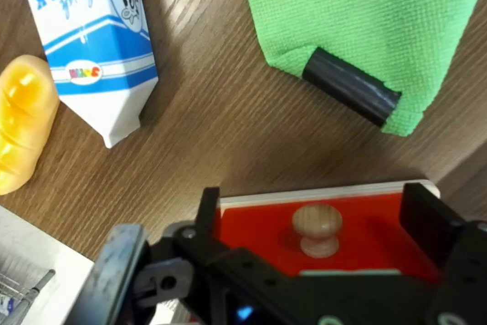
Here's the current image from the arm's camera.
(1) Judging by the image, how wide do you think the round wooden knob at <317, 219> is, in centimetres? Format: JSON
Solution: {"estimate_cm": 2.0}
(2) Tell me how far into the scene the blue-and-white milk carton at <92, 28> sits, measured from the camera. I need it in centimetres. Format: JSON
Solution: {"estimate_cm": 15.2}
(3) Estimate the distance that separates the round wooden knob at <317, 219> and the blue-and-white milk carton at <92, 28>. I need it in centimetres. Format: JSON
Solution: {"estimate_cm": 13.8}
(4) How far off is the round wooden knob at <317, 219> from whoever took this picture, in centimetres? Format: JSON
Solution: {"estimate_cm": 16.4}
